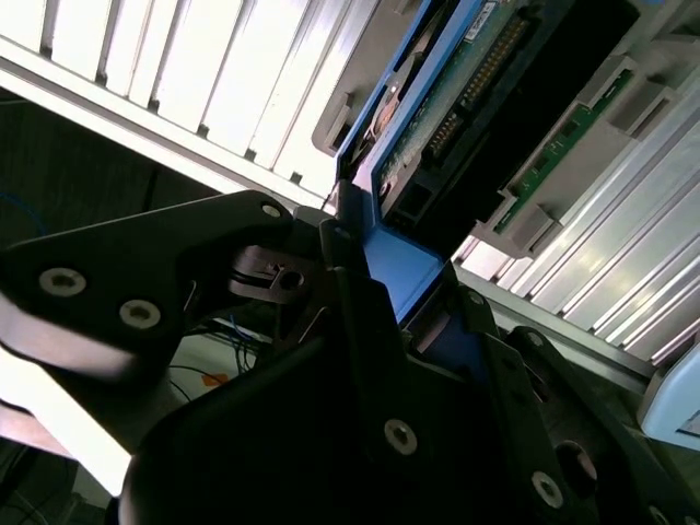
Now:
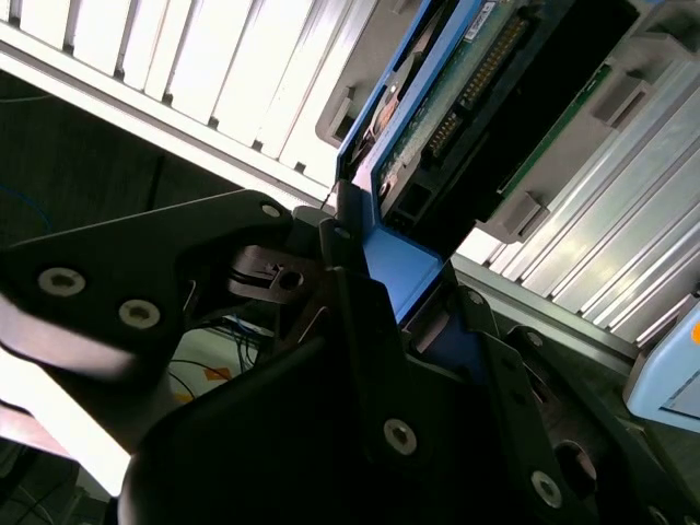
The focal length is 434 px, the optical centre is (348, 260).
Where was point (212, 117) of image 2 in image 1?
[202, 125]
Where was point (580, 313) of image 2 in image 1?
[592, 330]
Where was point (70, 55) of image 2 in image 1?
[48, 58]
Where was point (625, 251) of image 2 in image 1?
[641, 265]
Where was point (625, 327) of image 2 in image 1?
[640, 344]
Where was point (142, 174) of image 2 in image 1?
[138, 177]
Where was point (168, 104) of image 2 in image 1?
[155, 111]
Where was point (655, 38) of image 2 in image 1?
[680, 41]
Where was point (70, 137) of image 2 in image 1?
[64, 139]
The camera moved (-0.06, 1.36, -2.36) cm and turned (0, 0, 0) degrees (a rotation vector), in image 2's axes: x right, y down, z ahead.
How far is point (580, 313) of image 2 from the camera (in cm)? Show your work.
In image 1: (592, 330)
Lens distortion: small
Without the rotation = (592, 330) rotated by (0, 0, 0) degrees = (592, 330)
Parallax in y = 330 - 313 = 17 px
Pixels from centre = 330 - 260 = 70 px
Depth = (focal length * move down - pixels from centre * move ahead) / parallax = (434 * 1.36 - 70 * (-2.36)) / 17 = (590.24 - (-165.2)) / 17 = 755.44 / 17 = 44.4 cm
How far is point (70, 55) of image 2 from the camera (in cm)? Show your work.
In image 1: (48, 58)
Lens distortion: small
Without the rotation = (48, 58) rotated by (0, 0, 0) degrees = (48, 58)
Parallax in x = 48 - 70 = -22 px
Pixels from centre = 48 - 348 = -300 px
Depth = (focal length * move right - pixels from centre * move ahead) / parallax = (434 * (-0.06) - (-300) * (-2.36)) / (-22) = (-26.04 - 708) / (-22) = -734.04 / (-22) = 33.4 cm
